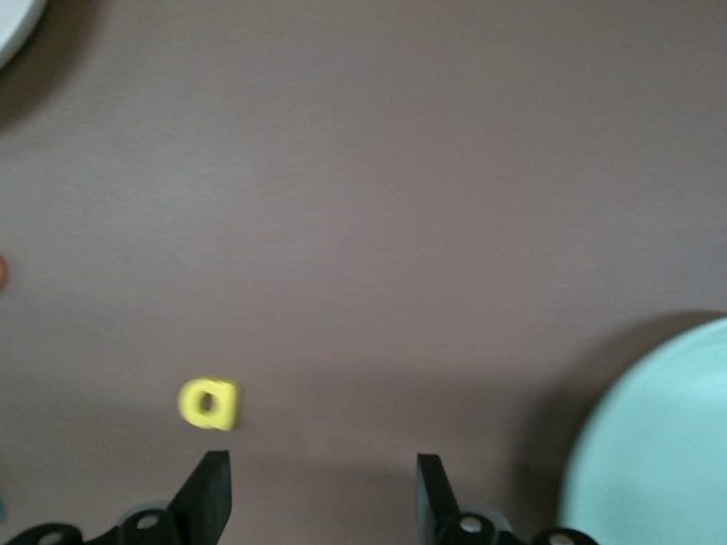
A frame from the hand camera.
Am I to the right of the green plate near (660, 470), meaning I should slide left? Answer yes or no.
No
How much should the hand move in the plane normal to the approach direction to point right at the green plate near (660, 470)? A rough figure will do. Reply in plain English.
Move 160 millimetres to the right and 31 millimetres down.
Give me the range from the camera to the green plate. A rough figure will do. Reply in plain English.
That's 234 millimetres.
